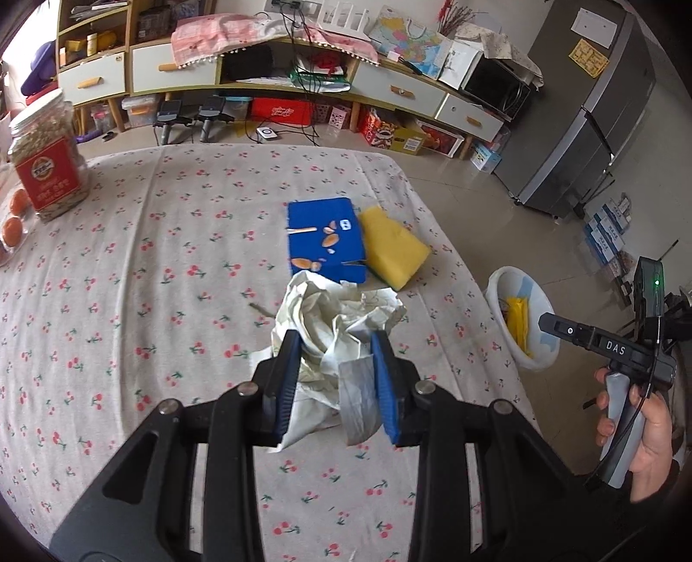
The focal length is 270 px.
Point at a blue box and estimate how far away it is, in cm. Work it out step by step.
Position in the image: (330, 248)
Endpoints: (288, 245), (362, 239)
Size in the image = sqrt((362 - 288)**2 + (245 - 239)**2) = 74 px
Actual size ~ 6.9 cm
Depth = focal length * actual size / size in the image = 270 * 6.9 / 74 = 25.2 cm
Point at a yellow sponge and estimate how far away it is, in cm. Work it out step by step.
Position in the image: (395, 254)
Endpoints: (361, 225), (415, 272)
Size in the image = sqrt((415 - 361)**2 + (272 - 225)**2) = 72 px
Actual size ~ 7.2 cm
Depth = focal length * actual size / size in the image = 270 * 7.2 / 72 = 27.0 cm
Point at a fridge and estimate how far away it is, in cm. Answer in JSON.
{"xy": [546, 141], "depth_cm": 103.6}
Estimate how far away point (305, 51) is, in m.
0.84
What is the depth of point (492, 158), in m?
1.38
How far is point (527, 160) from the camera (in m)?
1.21
